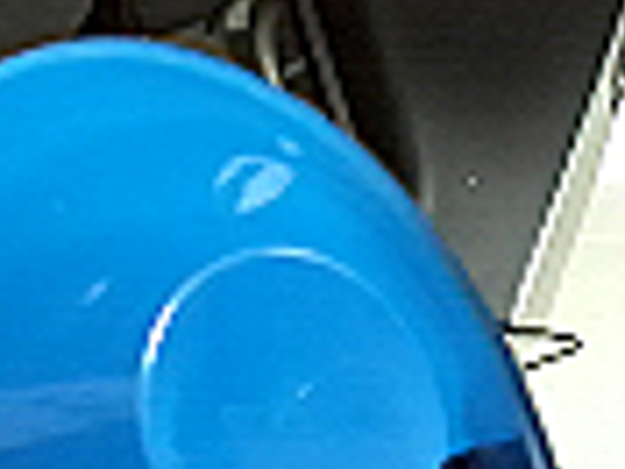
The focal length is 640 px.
Are the camera and the surface at (10, 202) less than 70 mm apart? (Y/N)
Answer: N
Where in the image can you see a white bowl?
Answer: can't see any white bowl
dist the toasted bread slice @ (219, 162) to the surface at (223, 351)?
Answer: no toasted bread slice in view
